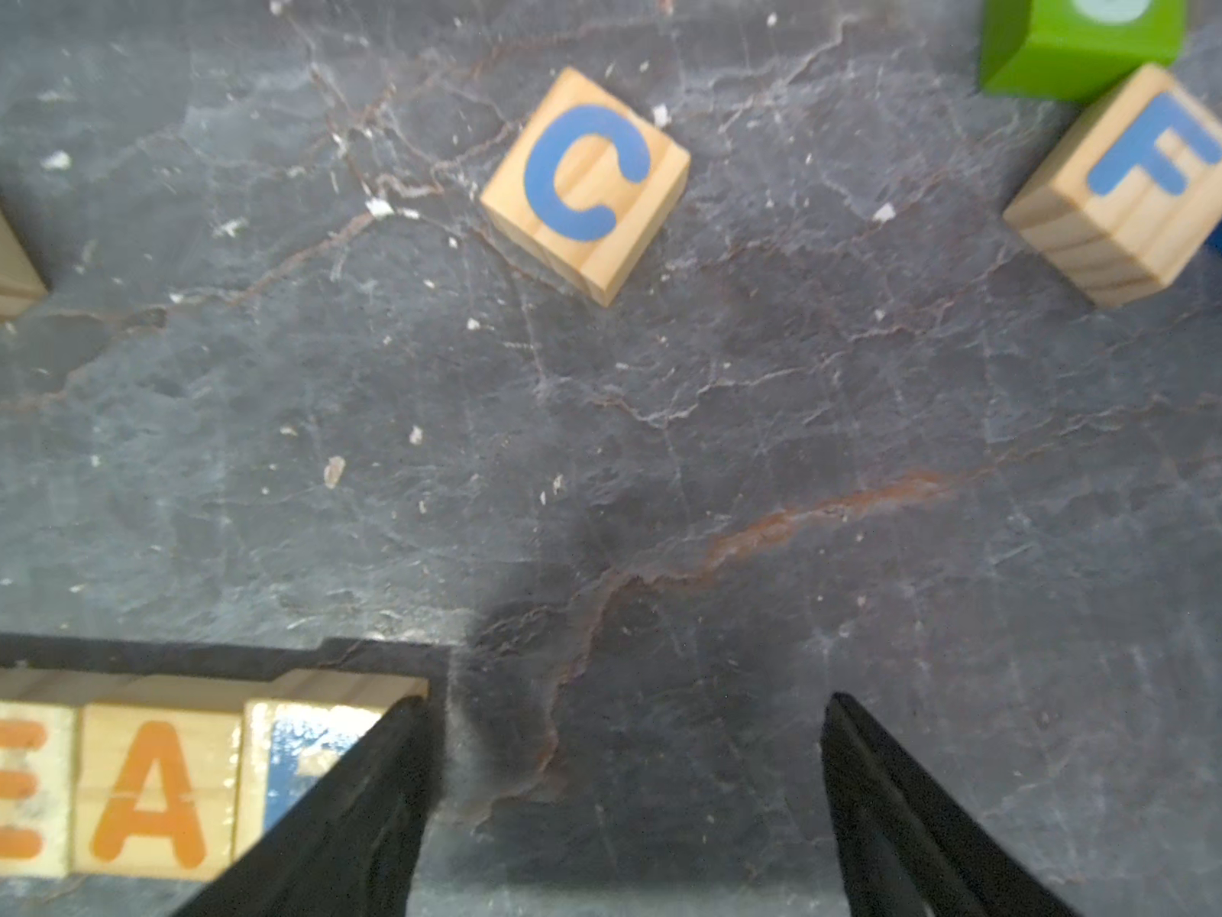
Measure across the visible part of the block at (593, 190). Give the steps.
Actual span: about 3.2 cm
Edge pixels: (518, 137), (655, 234)
Span in the image = sqrt((655 - 518)^2 + (234 - 137)^2) = 168 px
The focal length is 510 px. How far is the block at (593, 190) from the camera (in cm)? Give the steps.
Distance = focal length * actual span / span in the image = 510 * 3.2 / 168 = 9.7 cm
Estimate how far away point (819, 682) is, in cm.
11.1
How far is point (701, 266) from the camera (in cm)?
11.4
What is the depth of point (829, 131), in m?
0.12
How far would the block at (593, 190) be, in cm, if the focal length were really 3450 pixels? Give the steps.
Distance = focal length * actual span / span in the image = 3450 * 3.2 / 168 = 65.7 cm
